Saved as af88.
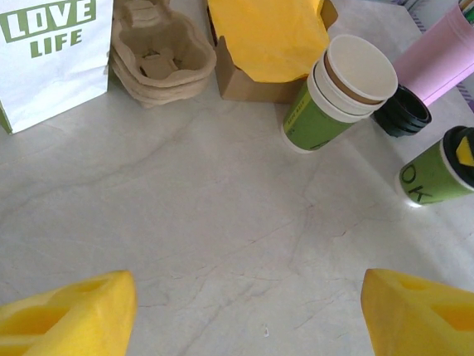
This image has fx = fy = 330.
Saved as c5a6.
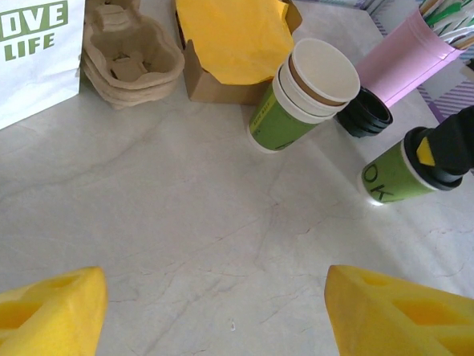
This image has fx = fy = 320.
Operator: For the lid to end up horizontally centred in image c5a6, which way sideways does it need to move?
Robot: left
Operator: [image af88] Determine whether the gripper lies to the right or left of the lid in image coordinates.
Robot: left
